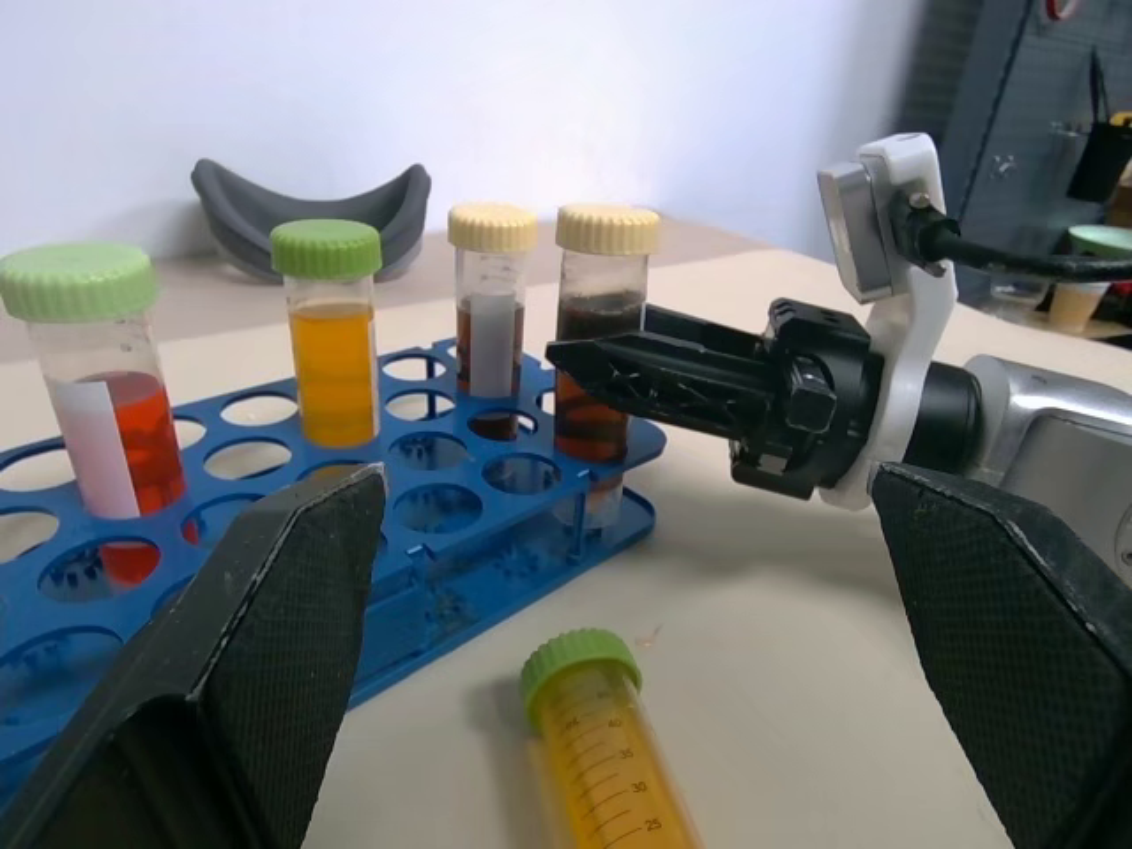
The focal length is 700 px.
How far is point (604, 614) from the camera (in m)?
0.24
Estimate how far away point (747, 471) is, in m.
0.25
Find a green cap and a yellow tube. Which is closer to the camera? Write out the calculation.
Green cap: at (321, 248), depth ≈ 22.0 cm
Yellow tube: at (619, 796), depth ≈ 16.7 cm
Compare the depths: 16.7 < 22.0
Answer: yellow tube
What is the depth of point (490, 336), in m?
0.29
